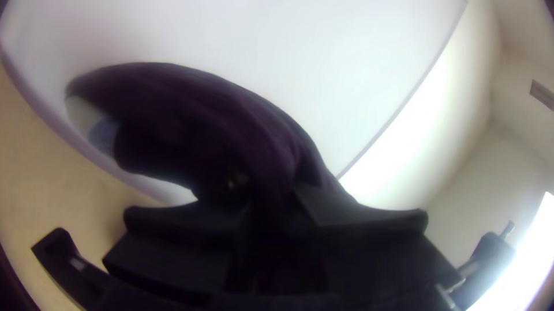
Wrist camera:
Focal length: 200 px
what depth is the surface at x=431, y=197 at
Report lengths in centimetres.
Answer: It's 93.8 centimetres away.
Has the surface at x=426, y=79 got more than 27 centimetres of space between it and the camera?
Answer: Yes.
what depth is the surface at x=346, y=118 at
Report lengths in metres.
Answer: It's 0.536 metres away.
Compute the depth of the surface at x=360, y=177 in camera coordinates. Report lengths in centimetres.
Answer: Roughly 66.8 centimetres from the viewpoint.
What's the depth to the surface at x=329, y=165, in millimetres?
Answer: Looks like 606 millimetres.
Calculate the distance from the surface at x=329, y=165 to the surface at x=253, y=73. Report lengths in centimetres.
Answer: Roughly 36.7 centimetres in a straight line.
